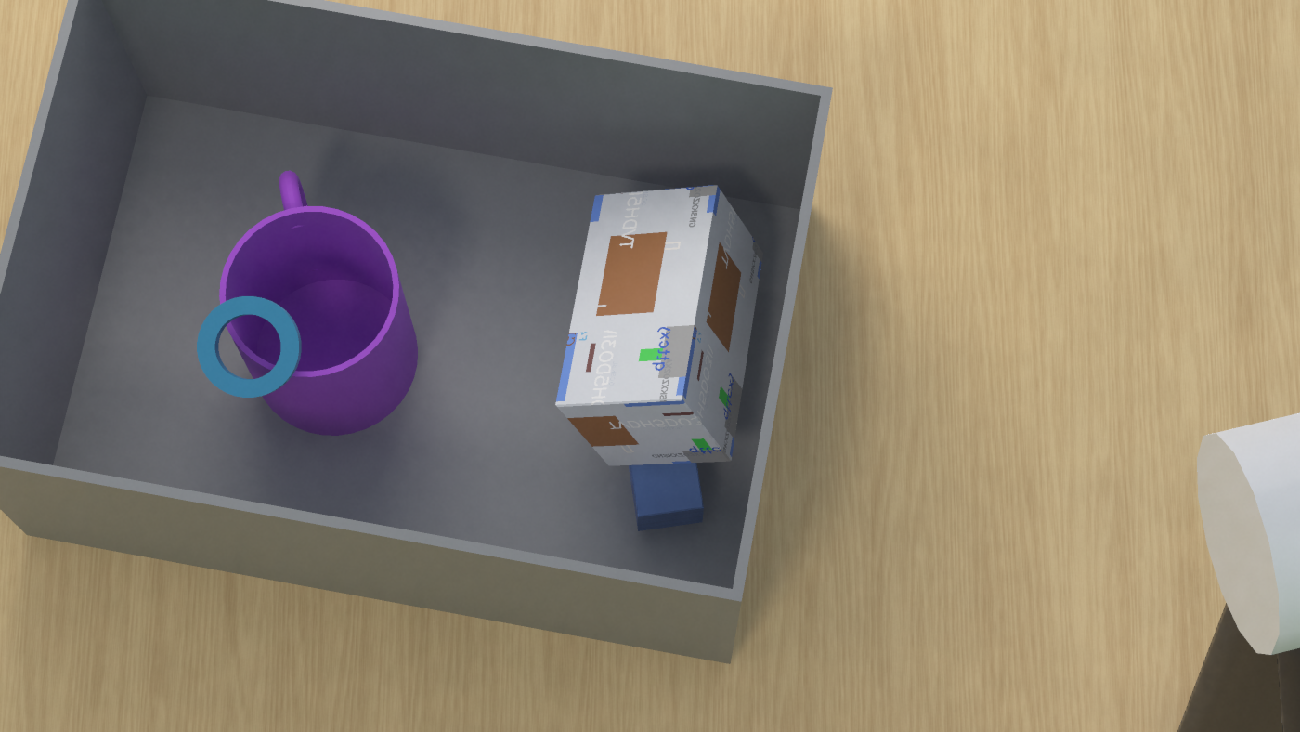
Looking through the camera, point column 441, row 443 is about one hundred forty-three centimetres away.
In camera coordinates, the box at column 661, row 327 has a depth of one hundred thirty-three centimetres.
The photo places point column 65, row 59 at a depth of one hundred thirty-one centimetres.
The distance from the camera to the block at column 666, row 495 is one hundred thirty-eight centimetres.
